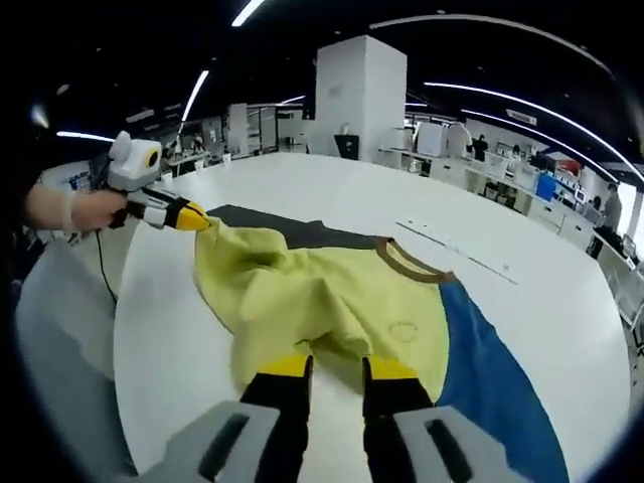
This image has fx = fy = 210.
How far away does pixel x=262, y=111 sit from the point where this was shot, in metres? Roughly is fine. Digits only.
4.63
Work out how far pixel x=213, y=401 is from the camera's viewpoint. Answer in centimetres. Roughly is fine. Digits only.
13
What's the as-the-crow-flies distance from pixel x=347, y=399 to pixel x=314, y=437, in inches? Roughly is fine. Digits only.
2
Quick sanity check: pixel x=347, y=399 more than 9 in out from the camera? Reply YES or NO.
NO
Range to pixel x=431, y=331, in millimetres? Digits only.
208
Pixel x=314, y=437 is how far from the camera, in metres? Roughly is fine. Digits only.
0.12
